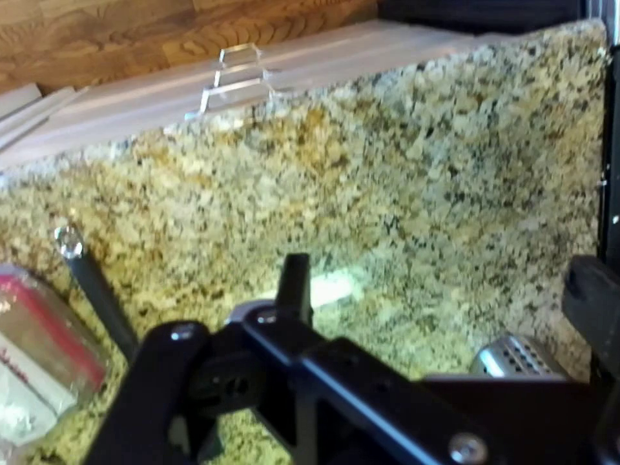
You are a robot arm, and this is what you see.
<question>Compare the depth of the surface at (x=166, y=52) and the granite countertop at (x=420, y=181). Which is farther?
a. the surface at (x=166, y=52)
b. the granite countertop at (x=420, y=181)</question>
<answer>a</answer>
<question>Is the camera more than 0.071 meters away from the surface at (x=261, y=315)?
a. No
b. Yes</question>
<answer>b</answer>
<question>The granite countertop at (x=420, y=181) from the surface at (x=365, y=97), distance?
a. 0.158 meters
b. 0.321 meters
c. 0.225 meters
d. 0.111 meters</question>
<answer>d</answer>
